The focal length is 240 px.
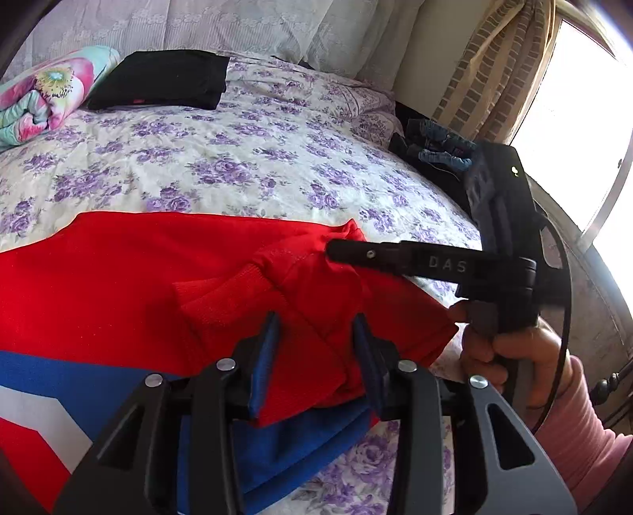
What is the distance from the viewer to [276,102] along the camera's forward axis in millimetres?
528

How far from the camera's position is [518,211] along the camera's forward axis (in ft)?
0.34

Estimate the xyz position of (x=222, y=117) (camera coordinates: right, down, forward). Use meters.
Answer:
(-0.161, -0.251, 0.354)

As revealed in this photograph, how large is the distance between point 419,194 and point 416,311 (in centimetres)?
35.4

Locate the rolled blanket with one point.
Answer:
(43, 94)

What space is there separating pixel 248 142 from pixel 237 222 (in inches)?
7.93

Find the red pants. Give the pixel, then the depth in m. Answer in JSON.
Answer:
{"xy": [166, 277], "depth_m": 0.123}

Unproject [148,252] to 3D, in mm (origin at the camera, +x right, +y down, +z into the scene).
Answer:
(-101, -5, 124)

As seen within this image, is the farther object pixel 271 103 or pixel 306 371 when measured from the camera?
pixel 271 103

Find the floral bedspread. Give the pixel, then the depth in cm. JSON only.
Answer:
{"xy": [245, 158], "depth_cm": 26.8}

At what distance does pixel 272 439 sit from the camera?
0.09 meters

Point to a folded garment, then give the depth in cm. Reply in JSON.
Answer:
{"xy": [162, 79], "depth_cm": 30.1}

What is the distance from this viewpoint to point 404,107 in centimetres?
81.5

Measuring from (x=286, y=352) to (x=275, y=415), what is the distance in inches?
1.19

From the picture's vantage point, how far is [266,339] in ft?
0.30

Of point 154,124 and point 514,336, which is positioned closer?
point 514,336

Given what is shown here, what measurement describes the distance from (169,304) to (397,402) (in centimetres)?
11.9

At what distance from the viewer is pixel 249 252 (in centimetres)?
16.0

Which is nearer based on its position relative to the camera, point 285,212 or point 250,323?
point 250,323

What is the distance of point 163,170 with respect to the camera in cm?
20.1

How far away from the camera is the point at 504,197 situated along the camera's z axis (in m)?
0.11
